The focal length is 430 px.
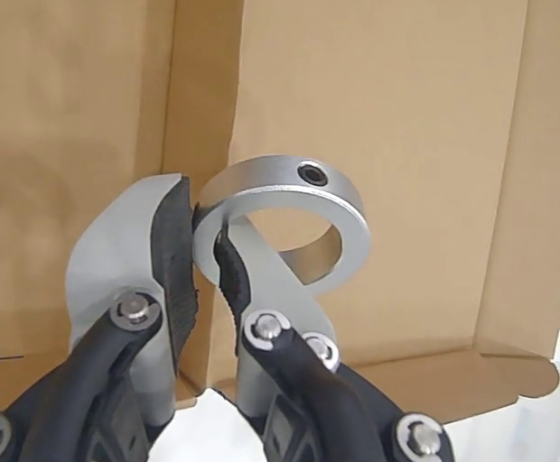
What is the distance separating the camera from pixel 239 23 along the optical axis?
190 mm

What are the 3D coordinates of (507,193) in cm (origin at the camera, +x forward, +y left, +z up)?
(32.3, -15.6, 2.6)

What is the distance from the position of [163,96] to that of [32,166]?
0.269ft

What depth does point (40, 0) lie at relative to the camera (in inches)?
7.39

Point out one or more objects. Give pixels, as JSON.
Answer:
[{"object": "silver shaft collar ring", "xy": [283, 215]}]

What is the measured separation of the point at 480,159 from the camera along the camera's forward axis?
0.993 feet

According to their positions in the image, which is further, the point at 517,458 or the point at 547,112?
the point at 517,458

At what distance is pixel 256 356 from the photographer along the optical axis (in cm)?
8.8

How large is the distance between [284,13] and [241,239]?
0.132 meters

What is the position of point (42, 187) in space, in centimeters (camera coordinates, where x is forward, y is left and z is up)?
(20.6, 12.2, 2.3)

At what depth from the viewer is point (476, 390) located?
28.1 cm

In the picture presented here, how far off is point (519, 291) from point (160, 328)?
1.031ft

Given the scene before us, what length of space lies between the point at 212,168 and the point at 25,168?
9.6cm

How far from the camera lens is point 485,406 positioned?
265 mm

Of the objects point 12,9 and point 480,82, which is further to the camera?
point 480,82

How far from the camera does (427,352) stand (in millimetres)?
310

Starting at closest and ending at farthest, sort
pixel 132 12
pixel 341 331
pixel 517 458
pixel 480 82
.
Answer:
1. pixel 132 12
2. pixel 341 331
3. pixel 480 82
4. pixel 517 458

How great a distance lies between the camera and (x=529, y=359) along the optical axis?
338mm
